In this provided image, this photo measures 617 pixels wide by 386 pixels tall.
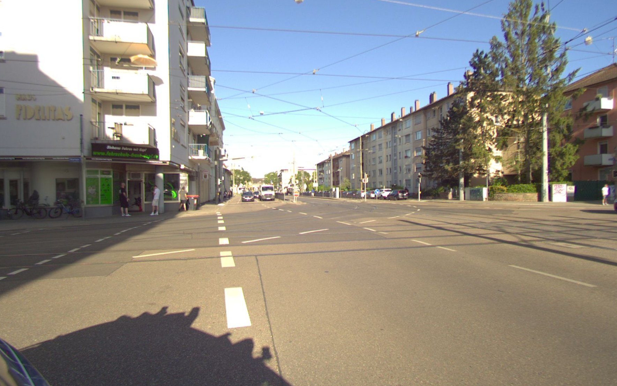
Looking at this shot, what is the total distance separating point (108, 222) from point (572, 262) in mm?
17878

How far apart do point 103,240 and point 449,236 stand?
32.0ft

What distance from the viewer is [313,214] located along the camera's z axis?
18921 mm

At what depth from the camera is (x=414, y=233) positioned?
10.4 meters

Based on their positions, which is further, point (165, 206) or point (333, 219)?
point (165, 206)

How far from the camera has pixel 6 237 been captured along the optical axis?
10981 millimetres

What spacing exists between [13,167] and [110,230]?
1117 centimetres

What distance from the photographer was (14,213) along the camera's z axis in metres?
17.9

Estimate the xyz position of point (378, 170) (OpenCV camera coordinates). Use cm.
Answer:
(1586, -496, 7941)

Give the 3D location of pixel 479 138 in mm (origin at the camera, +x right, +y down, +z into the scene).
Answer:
(19275, -5971, 39962)

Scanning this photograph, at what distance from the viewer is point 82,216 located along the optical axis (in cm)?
1910

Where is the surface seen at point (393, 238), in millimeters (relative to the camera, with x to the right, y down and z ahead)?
(2256, 1180, 9411)

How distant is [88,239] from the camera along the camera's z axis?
9.98m

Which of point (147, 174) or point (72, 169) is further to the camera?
point (147, 174)

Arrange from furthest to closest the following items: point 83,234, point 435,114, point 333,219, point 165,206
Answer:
1. point 435,114
2. point 165,206
3. point 333,219
4. point 83,234

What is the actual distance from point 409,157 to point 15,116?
191 ft

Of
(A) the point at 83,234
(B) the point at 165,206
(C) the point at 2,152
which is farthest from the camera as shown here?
(B) the point at 165,206

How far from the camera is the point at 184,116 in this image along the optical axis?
2763 centimetres

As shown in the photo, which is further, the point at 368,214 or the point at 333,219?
the point at 368,214

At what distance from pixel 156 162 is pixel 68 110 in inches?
202

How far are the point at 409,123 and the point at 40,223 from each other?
5903cm

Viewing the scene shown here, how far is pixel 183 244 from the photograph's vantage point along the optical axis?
352 inches

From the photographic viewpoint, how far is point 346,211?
69.8ft
